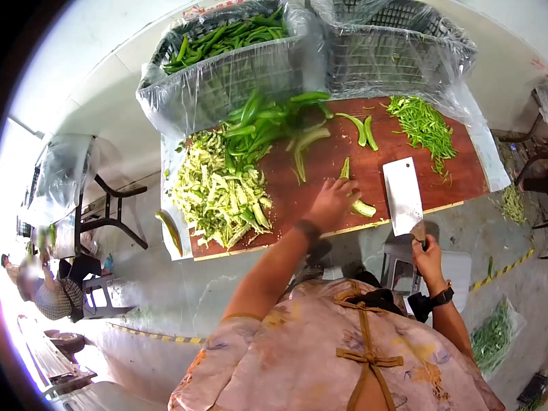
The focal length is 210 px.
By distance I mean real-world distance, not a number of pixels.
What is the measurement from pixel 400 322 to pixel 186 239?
569 mm

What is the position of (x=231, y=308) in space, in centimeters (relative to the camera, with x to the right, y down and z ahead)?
(-7.0, 15.2, 28.7)

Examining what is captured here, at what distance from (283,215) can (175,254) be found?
358 mm

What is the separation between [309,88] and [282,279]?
0.55 metres

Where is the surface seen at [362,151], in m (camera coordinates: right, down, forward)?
(0.241, -0.155, 0.540)

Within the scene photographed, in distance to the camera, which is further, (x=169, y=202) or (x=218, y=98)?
(x=169, y=202)

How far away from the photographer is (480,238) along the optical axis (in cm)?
94.1

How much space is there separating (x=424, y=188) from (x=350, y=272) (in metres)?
0.77

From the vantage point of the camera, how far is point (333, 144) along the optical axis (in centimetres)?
55.3

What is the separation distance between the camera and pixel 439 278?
12.64 inches

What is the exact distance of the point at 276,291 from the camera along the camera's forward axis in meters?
0.34

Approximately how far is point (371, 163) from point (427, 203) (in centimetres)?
20.5

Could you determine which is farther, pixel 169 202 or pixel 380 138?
pixel 169 202

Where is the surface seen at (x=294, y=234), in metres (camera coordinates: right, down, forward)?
(0.040, 0.055, 0.398)

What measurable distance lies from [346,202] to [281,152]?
0.24 metres

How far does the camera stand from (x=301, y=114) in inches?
22.50

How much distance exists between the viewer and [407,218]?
0.42 meters

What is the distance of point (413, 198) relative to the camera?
40.7cm

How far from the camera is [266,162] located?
0.58 metres

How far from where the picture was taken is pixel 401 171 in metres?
0.43

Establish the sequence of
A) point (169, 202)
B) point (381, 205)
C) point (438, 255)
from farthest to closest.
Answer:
1. point (169, 202)
2. point (381, 205)
3. point (438, 255)

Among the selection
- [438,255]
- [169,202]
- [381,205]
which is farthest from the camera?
[169,202]
